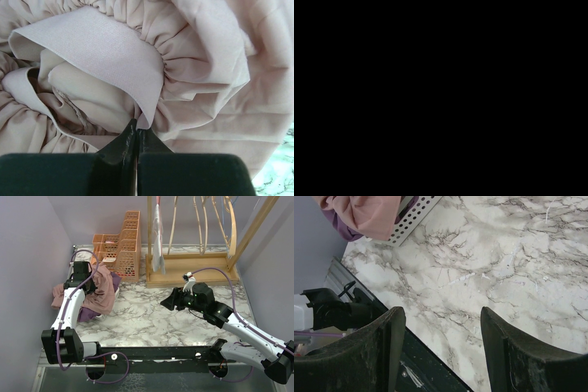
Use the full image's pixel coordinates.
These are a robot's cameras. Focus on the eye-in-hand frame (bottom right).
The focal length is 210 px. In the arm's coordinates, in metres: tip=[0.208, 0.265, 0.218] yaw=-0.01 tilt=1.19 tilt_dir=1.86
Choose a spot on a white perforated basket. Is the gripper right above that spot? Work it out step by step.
White perforated basket: at (422, 205)
Where the gripper would land: (528, 321)
Offset right in the picture ≈ -0.182 m
Offset up in the picture ≈ 0.238 m
Picture right, in the arm's axes = (cos(yaw), sin(yaw)) = (cos(-0.01), sin(-0.01)) = (1.000, -0.010)
Picture up, in the arm's axes = (-sin(yaw), cos(yaw)) = (0.010, 1.000)
Move = offset right * picture right + offset up * picture up = -0.182 * (1.000, -0.010) + 0.238 * (0.010, 1.000) = (-0.180, 0.240) m
New position = tip + move = (0.208, 0.265) + (-0.180, 0.240) = (0.028, 0.505) m
Length of the move = sqrt((-0.180)^2 + 0.240^2) = 0.300 m
Lined up (within 0.02 m)? 0.300 >= 0.02, so no
